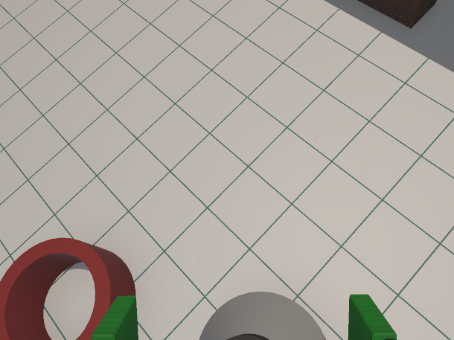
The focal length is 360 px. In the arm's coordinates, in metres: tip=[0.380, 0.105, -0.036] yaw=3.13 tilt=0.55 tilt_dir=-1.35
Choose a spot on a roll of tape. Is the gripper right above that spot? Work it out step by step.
Roll of tape: at (38, 279)
Where the gripper would land: (251, 320)
Gap right in the image ≈ -0.204 m
Gap up in the image ≈ 0.032 m
Image right, in the arm's axes = (cos(yaw), sin(yaw)) = (cos(3.13), sin(3.13)) = (-1.000, 0.012)
Image up, in the arm's axes = (-sin(yaw), cos(yaw)) = (-0.012, -1.000)
Move = gap right × image right + gap up × image up = -0.204 × (-1.000, 0.012) + 0.032 × (-0.012, -1.000) = (0.204, -0.034) m
Target = tip + move = (0.380, 0.105) + (0.204, -0.034) = (0.584, 0.071) m
Distance to move = √(0.204² + (-0.034)²) = 0.207 m
Lined up (within 0.02 m)? 0.207 ≥ 0.02, so no
